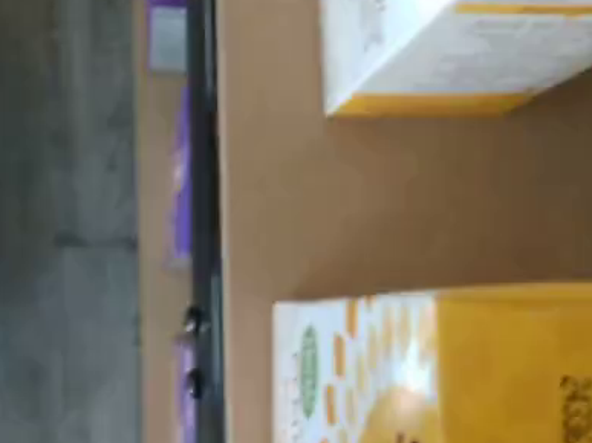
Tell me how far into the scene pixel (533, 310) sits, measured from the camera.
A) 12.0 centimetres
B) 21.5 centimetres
A
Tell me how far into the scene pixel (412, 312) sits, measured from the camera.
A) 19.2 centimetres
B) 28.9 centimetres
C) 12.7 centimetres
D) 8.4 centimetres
C
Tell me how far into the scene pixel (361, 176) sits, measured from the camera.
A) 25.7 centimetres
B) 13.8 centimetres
A
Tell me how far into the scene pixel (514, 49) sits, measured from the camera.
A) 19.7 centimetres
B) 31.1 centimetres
A
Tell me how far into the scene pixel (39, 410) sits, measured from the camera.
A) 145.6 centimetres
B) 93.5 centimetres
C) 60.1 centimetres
B
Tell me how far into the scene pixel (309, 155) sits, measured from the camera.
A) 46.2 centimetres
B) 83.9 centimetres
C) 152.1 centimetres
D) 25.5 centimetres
D
